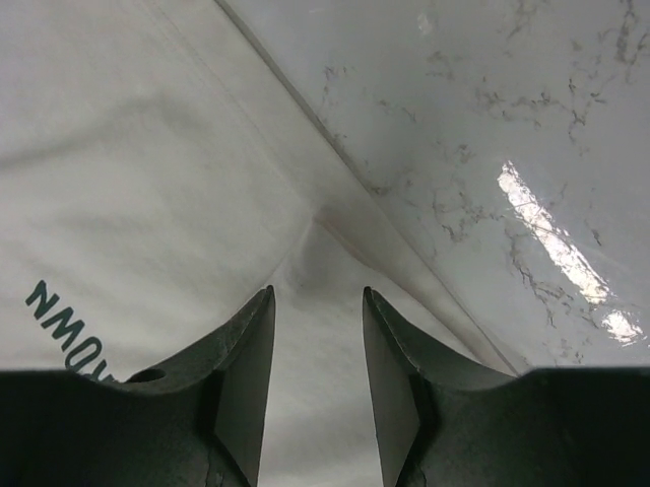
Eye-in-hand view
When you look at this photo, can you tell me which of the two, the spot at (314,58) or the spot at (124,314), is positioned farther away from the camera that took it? The spot at (124,314).
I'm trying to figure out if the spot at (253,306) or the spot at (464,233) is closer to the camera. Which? The spot at (253,306).
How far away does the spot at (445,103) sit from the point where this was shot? 14.1 centimeters.
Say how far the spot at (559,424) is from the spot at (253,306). 10.2 centimeters.
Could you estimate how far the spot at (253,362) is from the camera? 10.2 centimeters.
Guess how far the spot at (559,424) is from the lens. 3.2 centimeters.
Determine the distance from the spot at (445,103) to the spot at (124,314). 19.0 centimeters.
